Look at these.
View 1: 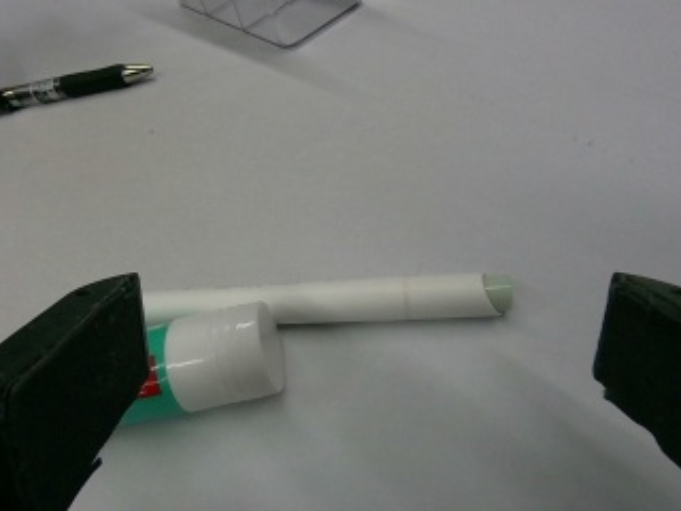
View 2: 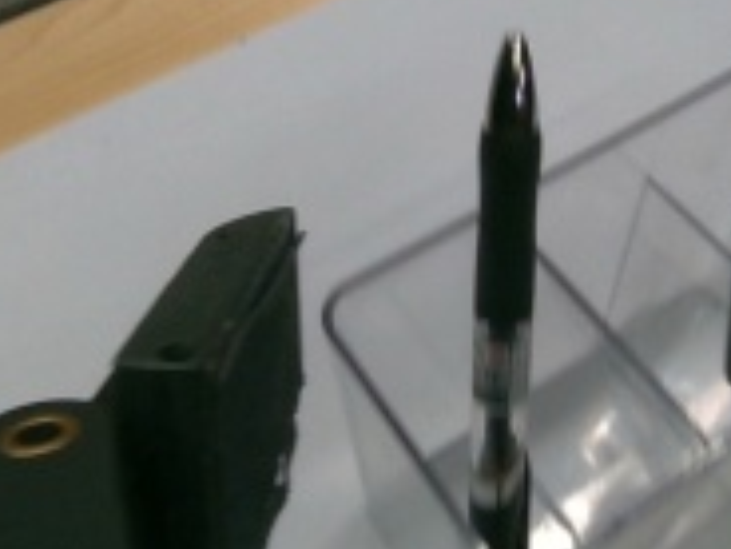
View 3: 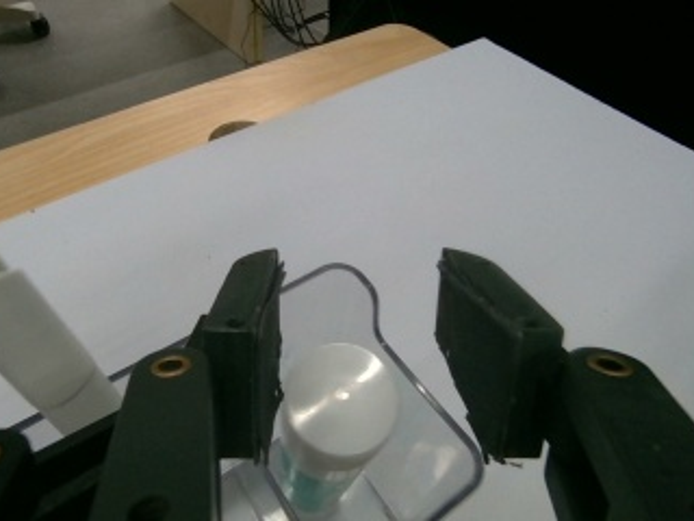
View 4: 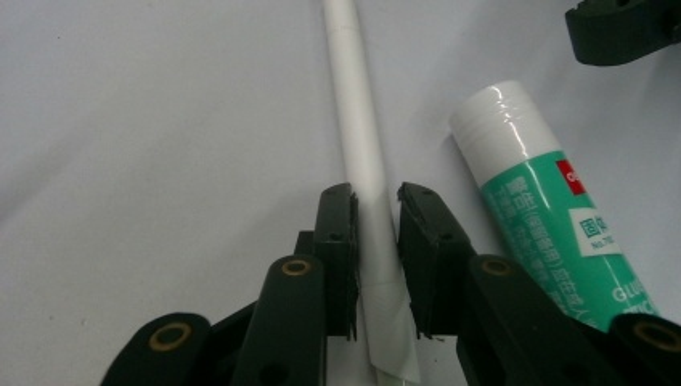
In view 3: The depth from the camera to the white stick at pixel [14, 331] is 73 millimeters.
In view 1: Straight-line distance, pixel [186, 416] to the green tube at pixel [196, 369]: 26 millimeters.
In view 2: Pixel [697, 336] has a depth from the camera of 260 millimeters.
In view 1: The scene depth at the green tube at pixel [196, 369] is 116 millimeters.
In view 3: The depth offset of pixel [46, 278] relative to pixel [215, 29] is -1451 millimeters.
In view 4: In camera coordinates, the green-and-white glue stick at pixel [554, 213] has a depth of 91 millimeters.
